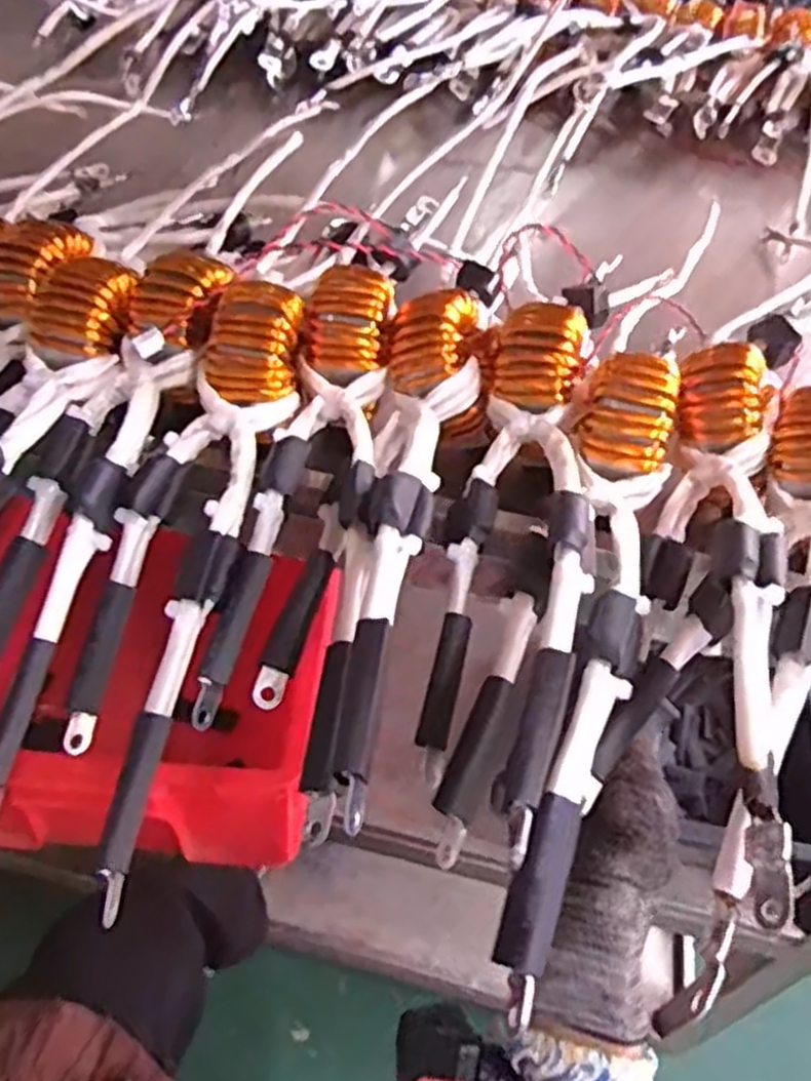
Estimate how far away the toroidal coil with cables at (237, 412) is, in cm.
36.1
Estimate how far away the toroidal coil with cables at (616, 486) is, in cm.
32.7
